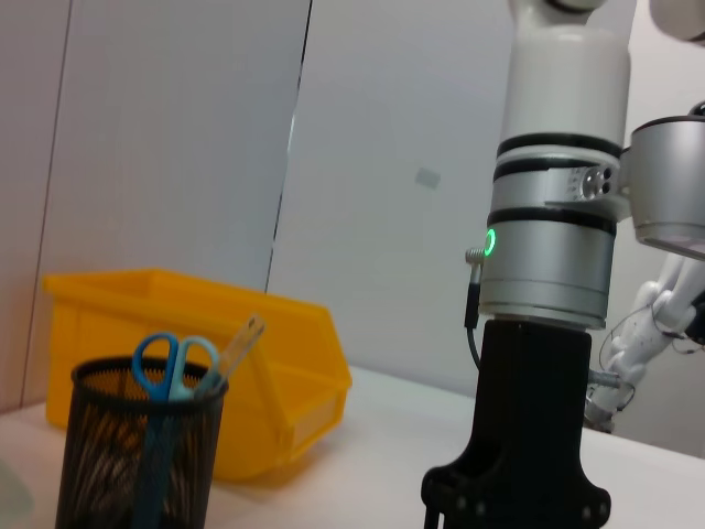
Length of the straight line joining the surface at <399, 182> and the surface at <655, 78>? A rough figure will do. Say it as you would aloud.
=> One hundred seventy-three centimetres
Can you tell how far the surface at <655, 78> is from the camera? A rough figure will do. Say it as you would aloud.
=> Two hundred twenty-two centimetres
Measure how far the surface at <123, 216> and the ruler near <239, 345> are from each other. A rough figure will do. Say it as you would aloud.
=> Thirty-two centimetres
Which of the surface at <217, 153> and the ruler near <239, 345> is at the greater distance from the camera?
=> The surface at <217, 153>
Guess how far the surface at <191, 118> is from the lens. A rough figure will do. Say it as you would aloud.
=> Seventy centimetres
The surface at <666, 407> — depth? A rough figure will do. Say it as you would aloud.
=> Two hundred twenty-nine centimetres
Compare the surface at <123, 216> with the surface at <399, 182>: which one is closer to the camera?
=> The surface at <123, 216>
